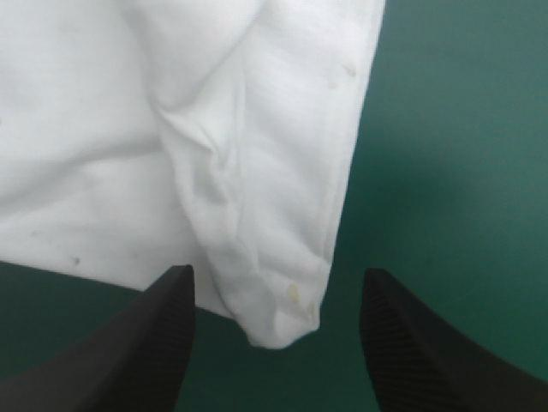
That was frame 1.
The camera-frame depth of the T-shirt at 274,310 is 138 millimetres.
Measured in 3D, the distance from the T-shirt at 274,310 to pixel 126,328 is 63 millimetres.
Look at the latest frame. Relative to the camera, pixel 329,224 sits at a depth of 134 millimetres.
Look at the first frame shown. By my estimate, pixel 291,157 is 128 millimetres from the camera.
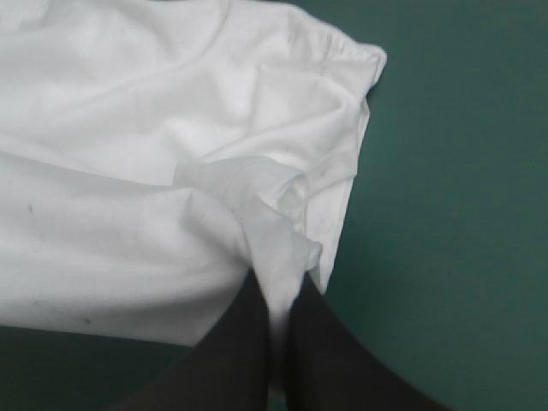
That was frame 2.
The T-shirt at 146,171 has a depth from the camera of 244 millimetres.
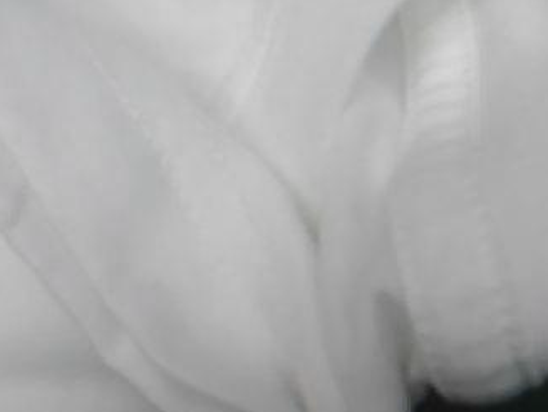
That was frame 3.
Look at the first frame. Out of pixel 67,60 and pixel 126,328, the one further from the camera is pixel 67,60.
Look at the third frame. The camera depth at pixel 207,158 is 109 millimetres.
